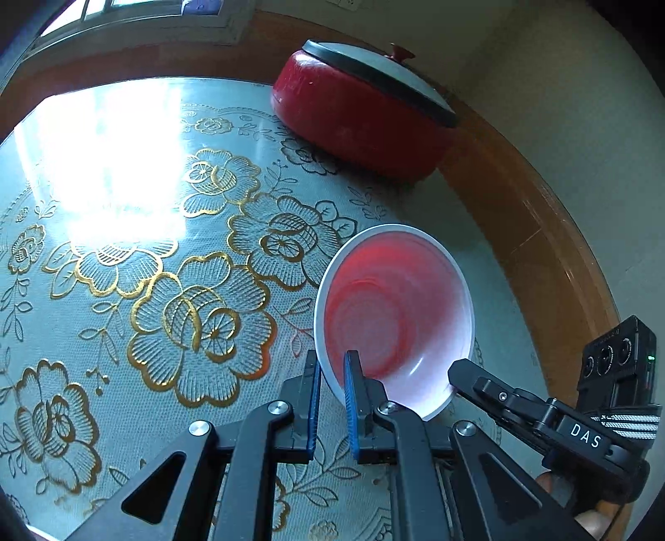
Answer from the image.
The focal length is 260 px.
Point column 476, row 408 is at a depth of 225 mm.
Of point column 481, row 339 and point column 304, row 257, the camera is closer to point column 304, row 257.
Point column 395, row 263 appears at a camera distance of 170 mm.
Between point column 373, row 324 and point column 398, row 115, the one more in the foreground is point column 373, row 324.
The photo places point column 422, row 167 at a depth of 366 mm.
